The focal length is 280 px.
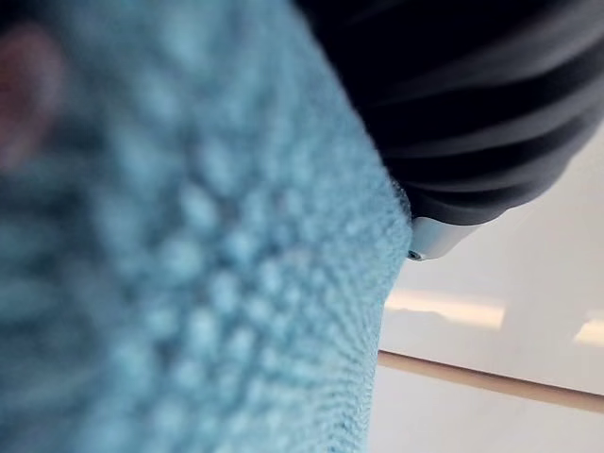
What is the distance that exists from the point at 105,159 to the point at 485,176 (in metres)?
0.067

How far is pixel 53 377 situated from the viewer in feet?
0.096

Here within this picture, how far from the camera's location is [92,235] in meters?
0.033

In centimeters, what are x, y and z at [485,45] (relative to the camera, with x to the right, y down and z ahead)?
(2.5, -2.7, 4.0)

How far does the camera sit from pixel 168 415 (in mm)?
34

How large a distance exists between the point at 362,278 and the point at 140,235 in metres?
0.042

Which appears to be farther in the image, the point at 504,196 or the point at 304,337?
the point at 504,196

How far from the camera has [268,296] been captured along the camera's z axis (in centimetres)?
4.2

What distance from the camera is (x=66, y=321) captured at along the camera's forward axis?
0.031 meters

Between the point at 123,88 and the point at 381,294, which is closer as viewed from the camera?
the point at 123,88

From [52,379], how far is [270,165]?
35 millimetres

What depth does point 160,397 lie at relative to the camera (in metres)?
0.034

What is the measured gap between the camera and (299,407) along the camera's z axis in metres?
0.050

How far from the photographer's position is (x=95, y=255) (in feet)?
0.108

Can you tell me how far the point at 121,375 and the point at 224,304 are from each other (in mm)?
13

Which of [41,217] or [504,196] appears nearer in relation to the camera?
[41,217]

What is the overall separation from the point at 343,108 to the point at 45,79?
0.038m

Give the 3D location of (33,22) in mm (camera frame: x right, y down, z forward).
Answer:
(-30, -23, 30)

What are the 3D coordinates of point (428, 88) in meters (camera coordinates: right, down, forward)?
(0.019, -0.024, 0.046)

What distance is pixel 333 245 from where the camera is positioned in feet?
0.169

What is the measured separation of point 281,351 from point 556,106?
59 mm
